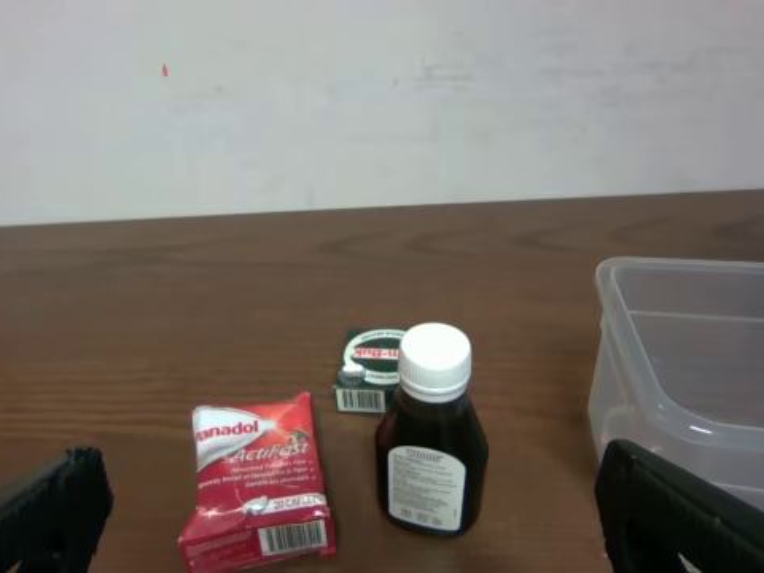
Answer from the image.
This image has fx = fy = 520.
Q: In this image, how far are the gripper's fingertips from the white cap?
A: About 12.5 centimeters.
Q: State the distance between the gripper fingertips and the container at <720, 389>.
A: About 33.4 centimeters.
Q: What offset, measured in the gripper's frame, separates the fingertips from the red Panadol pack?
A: Left: 3.6 centimeters; down: 12.9 centimeters; forward: 9.4 centimeters.
